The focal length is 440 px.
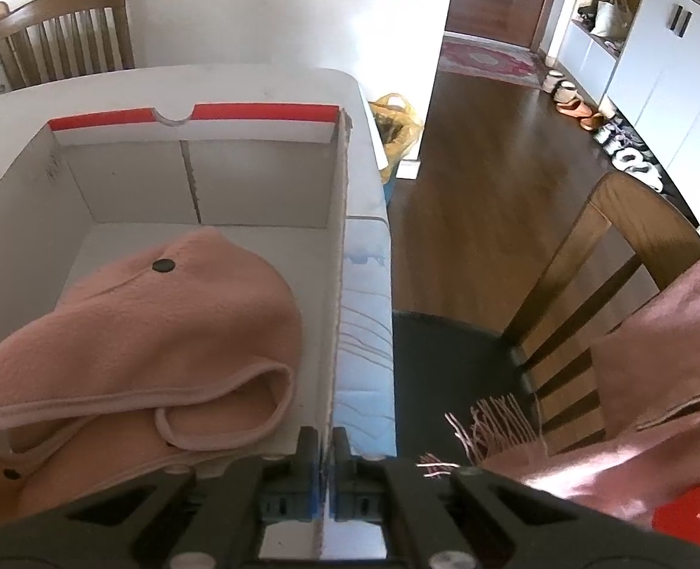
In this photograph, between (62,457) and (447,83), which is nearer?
(62,457)

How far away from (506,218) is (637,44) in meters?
1.31

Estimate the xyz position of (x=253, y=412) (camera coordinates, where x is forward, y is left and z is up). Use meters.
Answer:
(0.218, 0.050, -0.065)

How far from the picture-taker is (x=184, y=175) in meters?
0.29

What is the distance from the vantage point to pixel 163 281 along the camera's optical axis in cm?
19.6

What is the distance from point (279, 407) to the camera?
217 mm

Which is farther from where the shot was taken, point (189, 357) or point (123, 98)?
point (123, 98)

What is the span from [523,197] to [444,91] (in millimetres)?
793

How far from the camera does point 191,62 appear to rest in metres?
1.13

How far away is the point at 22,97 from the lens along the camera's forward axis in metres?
0.48

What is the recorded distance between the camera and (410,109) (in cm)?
130.8

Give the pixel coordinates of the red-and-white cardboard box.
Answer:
(340,227)

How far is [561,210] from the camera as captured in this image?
1561 mm

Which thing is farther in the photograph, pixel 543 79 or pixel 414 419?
pixel 543 79

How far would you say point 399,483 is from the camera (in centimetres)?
8.3

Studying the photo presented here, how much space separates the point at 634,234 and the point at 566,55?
8.355ft

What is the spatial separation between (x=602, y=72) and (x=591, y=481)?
2375mm

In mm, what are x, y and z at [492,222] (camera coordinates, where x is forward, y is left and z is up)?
(1462, -492, 221)
